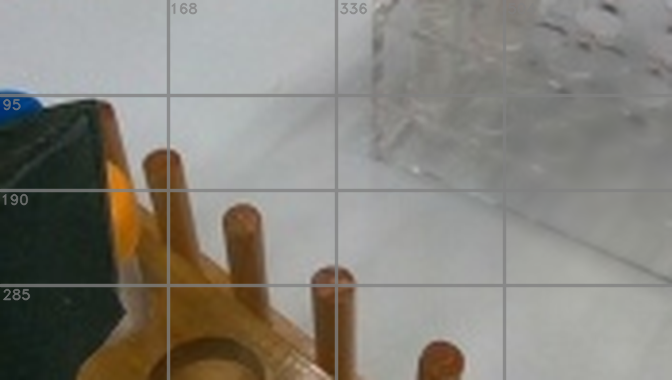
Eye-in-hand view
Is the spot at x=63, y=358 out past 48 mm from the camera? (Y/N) Y
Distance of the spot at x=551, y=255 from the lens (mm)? The spot at x=551, y=255 sits about 288 mm away.
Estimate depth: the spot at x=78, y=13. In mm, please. I'd say 383 mm.
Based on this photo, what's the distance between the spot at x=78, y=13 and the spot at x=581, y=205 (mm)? About 239 mm apart.
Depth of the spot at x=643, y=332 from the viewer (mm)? Around 267 mm.
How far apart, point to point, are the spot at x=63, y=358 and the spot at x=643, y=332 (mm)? Best guess: 224 mm.
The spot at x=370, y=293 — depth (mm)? The spot at x=370, y=293 sits about 282 mm away.
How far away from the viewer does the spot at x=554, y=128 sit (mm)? I'd estimate 260 mm.
